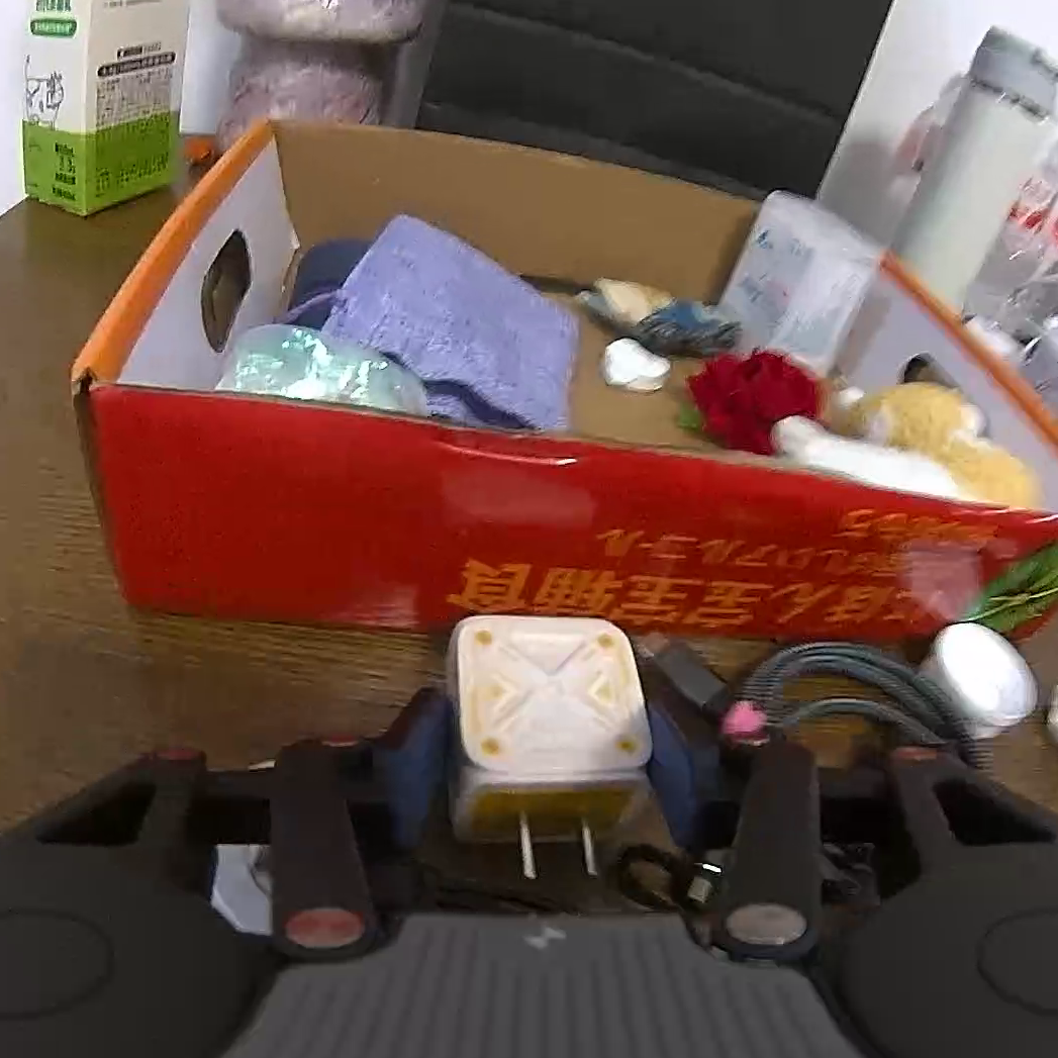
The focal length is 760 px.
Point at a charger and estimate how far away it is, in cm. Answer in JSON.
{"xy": [547, 718], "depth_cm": 13.9}
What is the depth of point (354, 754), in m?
0.10
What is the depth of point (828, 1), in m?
0.34
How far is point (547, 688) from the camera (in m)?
0.14
